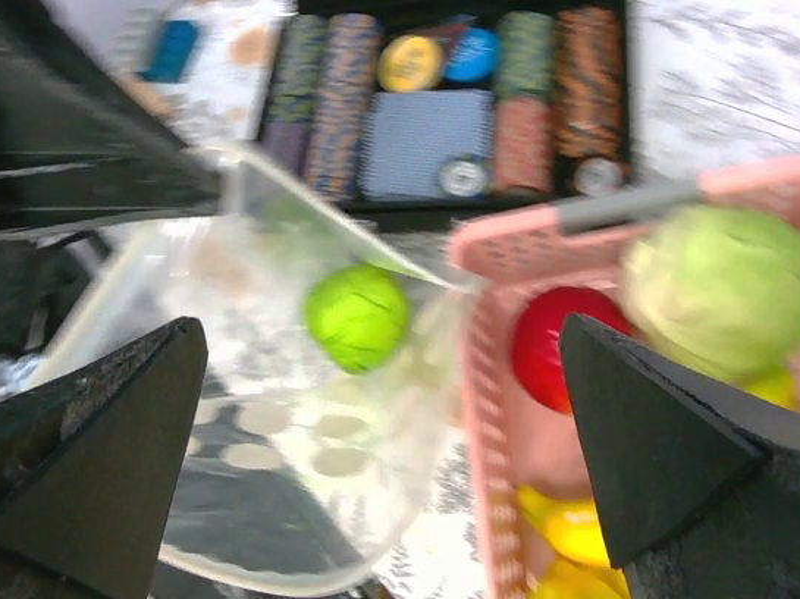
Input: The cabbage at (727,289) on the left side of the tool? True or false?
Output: false
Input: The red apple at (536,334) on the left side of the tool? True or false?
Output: false
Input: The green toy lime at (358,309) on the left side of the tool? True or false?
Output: true
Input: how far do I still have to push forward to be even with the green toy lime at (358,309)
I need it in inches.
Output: 5.1 in or so.
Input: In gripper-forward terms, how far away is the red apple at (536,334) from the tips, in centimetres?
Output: About 11.8 cm, forward only.
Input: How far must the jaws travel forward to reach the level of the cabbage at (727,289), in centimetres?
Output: 10.2 cm more.
